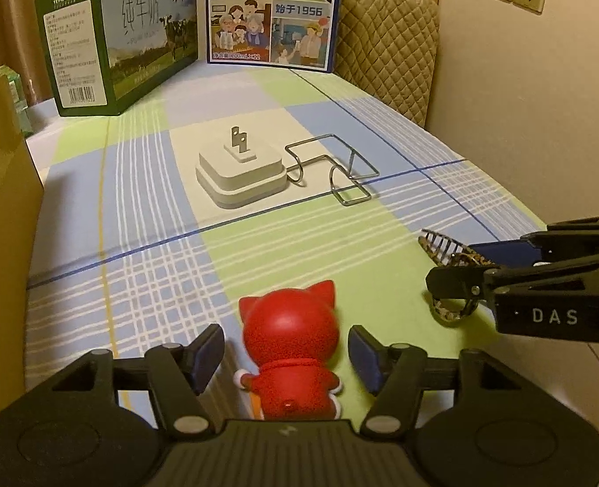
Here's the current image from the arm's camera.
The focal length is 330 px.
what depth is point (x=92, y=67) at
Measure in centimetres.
31.0 cm.

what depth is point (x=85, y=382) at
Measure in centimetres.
7.0 cm.

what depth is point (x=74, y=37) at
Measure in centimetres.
27.7 cm.

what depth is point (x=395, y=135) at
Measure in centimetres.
36.6 cm.

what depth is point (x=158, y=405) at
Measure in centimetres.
6.5 cm.

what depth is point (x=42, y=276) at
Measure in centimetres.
18.6 cm.

